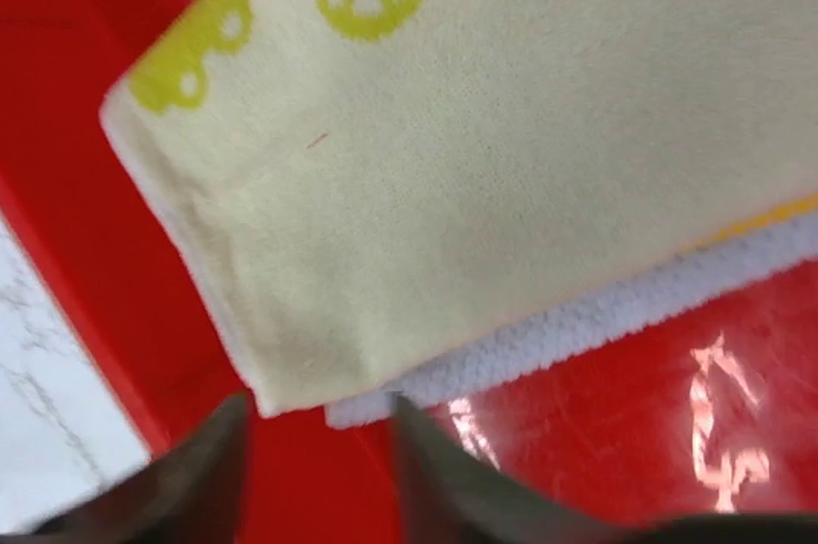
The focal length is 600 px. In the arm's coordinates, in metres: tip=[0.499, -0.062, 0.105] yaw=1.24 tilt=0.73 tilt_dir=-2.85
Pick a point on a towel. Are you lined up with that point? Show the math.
Towel: pixel (395, 156)
Spot straight below the gripper: (381, 357)
Gap right in the picture ~ 0.003 m
Gap up in the picture ~ 0.059 m
Picture right, in the arm's axes = (cos(yaw), sin(yaw)) = (cos(1.24), sin(1.24)) = (0.325, 0.946)
Picture up, in the arm's axes = (-sin(yaw), cos(yaw)) = (-0.946, 0.325)
Move = gap right * picture right + gap up * picture up = 0.003 * (0.325, 0.946) + 0.059 * (-0.946, 0.325) = (-0.055, 0.022) m
Goal = tip + move = (0.499, -0.062) + (-0.055, 0.022) = (0.444, -0.040) m
Distance to move = sqrt((-0.055)**2 + 0.022**2) = 0.059 m
Lined up (within 0.02 m)? 0.059 >= 0.02, so no
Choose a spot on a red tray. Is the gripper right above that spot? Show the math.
Red tray: pixel (684, 416)
Spot straight below the gripper: (381, 357)
Gap right in the picture ~ 0.086 m
Gap up in the picture ~ -0.016 m
Picture right, in the arm's axes = (cos(yaw), sin(yaw)) = (cos(1.24), sin(1.24)) = (0.325, 0.946)
Picture up, in the arm's axes = (-sin(yaw), cos(yaw)) = (-0.946, 0.325)
Move = gap right * picture right + gap up * picture up = 0.086 * (0.325, 0.946) + (-0.016) * (-0.946, 0.325) = (0.043, 0.076) m
Goal = tip + move = (0.499, -0.062) + (0.043, 0.076) = (0.542, 0.014) m
Distance to move = sqrt(0.043**2 + 0.076**2) = 0.087 m
Lined up (within 0.02 m)? 0.087 >= 0.02, so no
